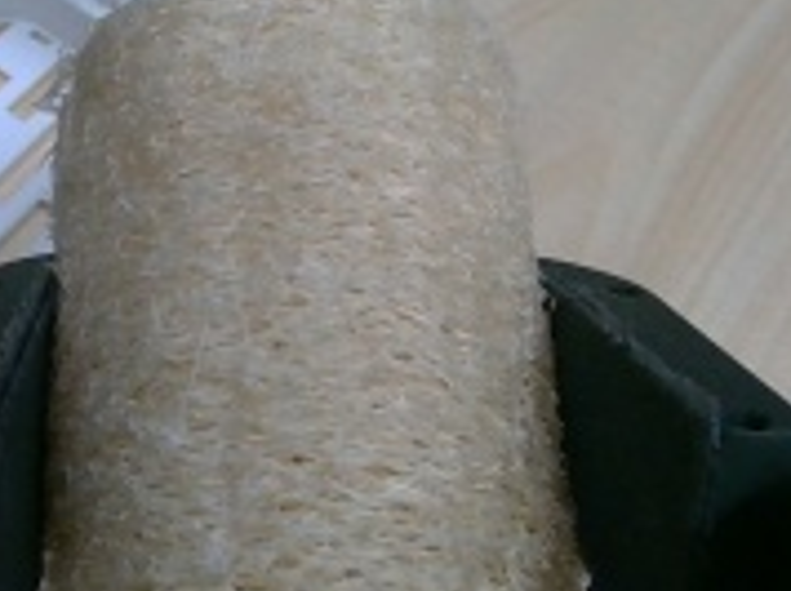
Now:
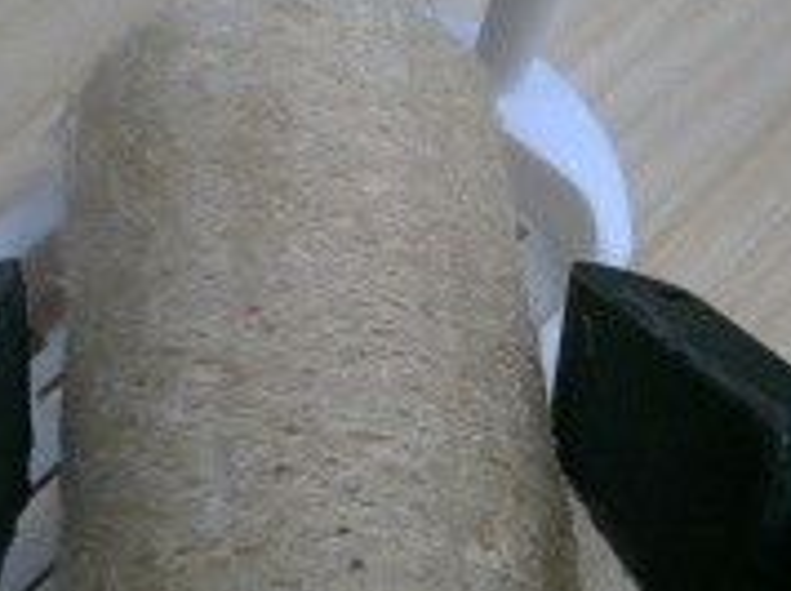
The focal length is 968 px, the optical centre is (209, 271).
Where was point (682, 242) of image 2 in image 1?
hidden
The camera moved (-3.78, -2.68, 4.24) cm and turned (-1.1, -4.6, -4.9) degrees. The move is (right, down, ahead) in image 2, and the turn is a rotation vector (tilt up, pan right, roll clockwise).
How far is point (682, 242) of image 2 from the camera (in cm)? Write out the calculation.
Match in image 1: hidden, so can't triangulate
Depth by eye: about 13.7 cm
